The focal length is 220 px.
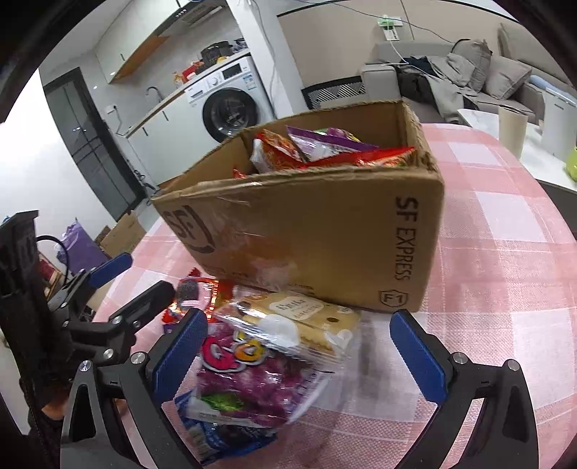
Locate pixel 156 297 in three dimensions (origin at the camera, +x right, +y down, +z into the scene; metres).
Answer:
(-0.098, 0.032, 0.128)

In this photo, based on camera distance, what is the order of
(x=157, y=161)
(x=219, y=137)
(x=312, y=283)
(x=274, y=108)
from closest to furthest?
(x=312, y=283) < (x=274, y=108) < (x=219, y=137) < (x=157, y=161)

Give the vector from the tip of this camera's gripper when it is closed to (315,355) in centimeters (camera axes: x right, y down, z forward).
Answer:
(0.8, 2.0, -2.0)

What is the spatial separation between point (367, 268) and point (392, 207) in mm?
45

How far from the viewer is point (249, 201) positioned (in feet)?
0.37

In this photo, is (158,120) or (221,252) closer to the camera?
(221,252)

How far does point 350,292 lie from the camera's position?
14.3 centimetres

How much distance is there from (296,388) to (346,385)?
1.42 inches

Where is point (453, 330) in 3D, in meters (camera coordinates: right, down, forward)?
(0.106, 0.055, 0.118)

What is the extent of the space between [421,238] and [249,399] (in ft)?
0.38

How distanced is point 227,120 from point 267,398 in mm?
1938

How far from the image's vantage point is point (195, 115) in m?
1.50

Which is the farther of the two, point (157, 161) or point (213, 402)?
point (157, 161)

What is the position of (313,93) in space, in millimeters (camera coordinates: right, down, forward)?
(137, -1389, 1606)

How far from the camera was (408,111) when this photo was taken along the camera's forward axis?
135 millimetres

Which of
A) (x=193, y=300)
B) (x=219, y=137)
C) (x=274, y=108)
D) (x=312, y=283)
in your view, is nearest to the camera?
(x=312, y=283)

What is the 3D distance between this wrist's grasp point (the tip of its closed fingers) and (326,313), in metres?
0.02

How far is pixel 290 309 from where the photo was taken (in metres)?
0.14

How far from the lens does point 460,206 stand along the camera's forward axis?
0.19 m

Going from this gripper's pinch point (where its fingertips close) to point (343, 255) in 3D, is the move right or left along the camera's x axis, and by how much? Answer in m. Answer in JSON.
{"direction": "right", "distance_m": 0.023}

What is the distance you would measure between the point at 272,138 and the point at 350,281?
0.453 feet

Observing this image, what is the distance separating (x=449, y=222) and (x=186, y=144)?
2249 mm

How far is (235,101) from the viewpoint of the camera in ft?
4.47

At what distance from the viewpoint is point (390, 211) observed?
0.08 m

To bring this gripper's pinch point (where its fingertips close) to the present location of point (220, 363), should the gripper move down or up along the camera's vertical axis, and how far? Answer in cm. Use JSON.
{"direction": "down", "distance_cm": 2.7}

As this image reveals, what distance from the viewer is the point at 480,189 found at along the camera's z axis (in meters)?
0.19
